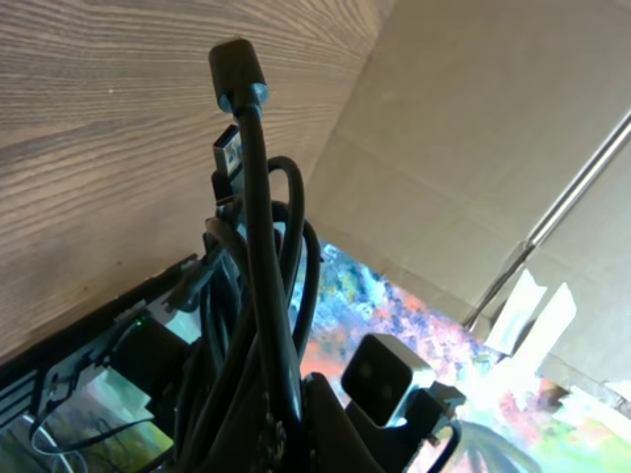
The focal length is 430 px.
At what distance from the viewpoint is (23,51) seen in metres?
0.206

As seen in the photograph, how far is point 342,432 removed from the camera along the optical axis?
0.064 metres

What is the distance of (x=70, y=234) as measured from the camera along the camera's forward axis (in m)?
0.314

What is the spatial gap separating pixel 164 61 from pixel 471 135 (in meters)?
0.622

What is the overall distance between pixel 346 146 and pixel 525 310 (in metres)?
0.477

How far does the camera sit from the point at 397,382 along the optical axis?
0.238 m

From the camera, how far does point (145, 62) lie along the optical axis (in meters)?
0.286

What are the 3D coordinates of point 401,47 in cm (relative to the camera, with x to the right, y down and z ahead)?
(15.6, -34.2, 78.0)

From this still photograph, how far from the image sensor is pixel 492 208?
0.810 meters

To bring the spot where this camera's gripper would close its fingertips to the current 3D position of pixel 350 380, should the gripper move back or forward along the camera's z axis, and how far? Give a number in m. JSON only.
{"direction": "forward", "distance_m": 0.163}

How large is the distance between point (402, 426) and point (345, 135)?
69.4cm

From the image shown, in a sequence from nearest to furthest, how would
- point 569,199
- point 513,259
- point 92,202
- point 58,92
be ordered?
point 58,92 → point 92,202 → point 569,199 → point 513,259

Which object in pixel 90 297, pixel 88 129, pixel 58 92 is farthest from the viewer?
pixel 90 297

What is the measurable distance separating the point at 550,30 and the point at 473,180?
0.266 m

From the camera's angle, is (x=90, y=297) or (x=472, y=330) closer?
(x=90, y=297)

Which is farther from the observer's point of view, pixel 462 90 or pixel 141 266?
pixel 462 90

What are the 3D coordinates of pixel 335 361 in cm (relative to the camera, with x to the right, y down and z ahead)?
(4.9, 30.5, 104.0)

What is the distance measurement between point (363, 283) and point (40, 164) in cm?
76.5

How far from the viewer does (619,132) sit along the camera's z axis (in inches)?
27.93

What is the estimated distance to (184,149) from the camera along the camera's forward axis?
15.59 inches

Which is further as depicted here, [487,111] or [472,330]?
[472,330]

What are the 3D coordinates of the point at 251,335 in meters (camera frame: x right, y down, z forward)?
(-0.016, 0.024, 0.103)

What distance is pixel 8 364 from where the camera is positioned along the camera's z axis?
0.323 meters

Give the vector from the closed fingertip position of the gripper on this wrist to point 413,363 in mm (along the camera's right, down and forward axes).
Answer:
(60, 38, 149)

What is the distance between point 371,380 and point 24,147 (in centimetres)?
24.0

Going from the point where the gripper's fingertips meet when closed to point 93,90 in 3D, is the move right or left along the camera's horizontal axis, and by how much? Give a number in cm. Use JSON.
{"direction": "left", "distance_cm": 13.3}

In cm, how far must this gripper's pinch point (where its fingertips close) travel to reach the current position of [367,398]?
16.7
